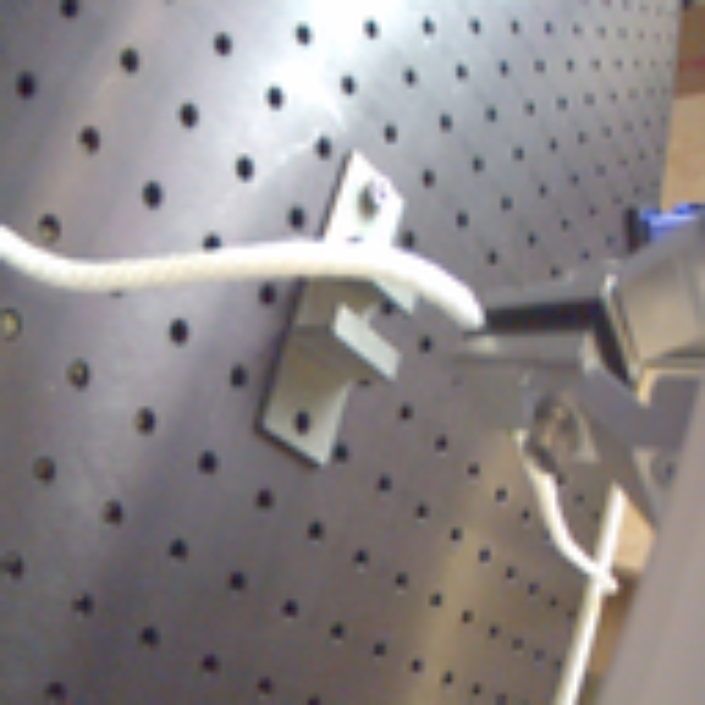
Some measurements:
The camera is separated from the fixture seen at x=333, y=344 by 197 millimetres.
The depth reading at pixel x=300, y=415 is 218 millimetres.
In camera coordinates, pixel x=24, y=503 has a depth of 154 millimetres.
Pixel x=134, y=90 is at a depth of 173 millimetres.
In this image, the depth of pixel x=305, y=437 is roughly 210 millimetres.
